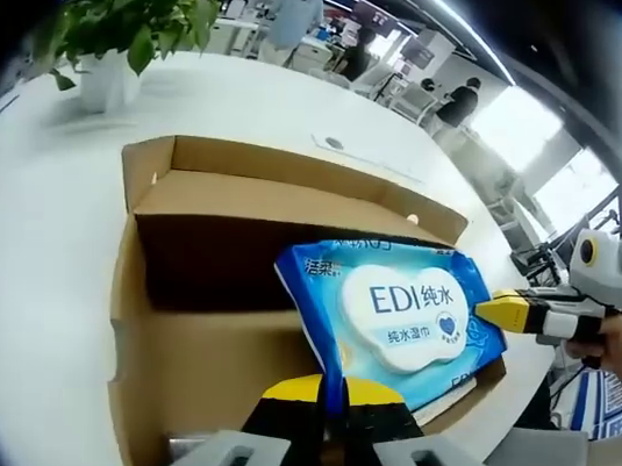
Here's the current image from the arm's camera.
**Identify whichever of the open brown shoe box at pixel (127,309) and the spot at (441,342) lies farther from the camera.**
spot at (441,342)

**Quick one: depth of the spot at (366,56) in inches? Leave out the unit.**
73.8

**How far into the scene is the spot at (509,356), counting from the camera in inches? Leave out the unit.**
11.8

